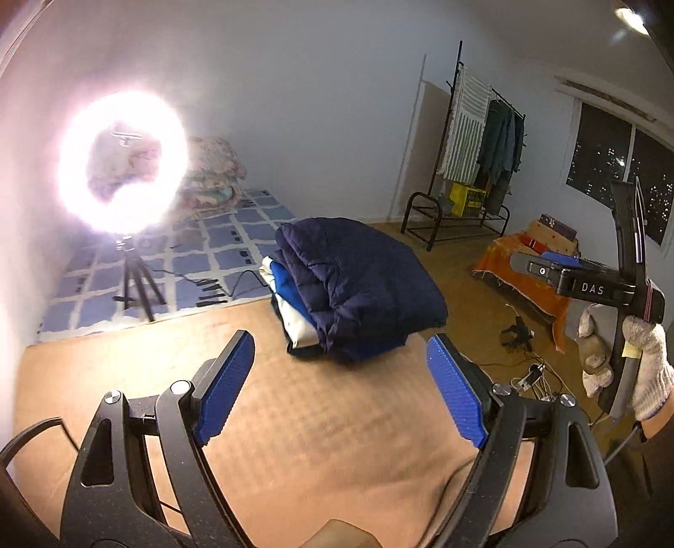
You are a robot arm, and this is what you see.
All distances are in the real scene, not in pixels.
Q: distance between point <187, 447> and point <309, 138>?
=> 1.81 m
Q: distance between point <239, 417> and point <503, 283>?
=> 1.92 m
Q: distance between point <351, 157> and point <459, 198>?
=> 1.11 m
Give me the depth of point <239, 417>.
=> 0.35 m
